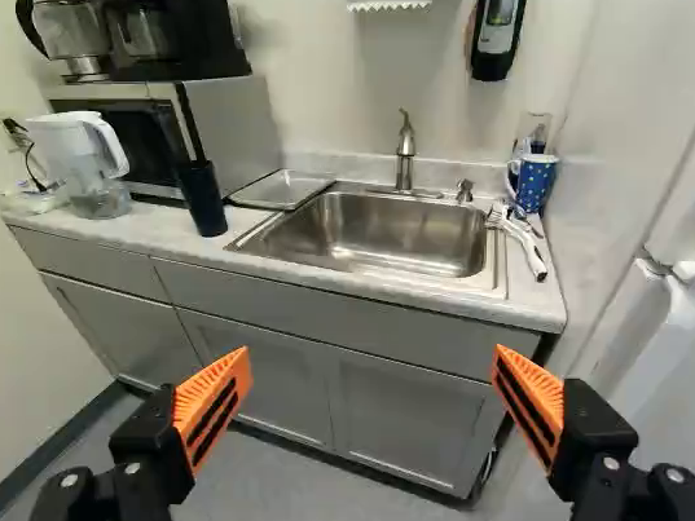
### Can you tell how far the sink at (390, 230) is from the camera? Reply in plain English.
In this image, the depth of the sink at (390, 230) is roughly 1062 mm.

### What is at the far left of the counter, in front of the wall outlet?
a water filter pitcher

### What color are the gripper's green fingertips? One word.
Orange

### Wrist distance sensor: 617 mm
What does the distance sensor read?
617 mm

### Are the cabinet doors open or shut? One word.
Shut

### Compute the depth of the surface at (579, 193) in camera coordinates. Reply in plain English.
The surface at (579, 193) appears at a camera distance of 583 mm.

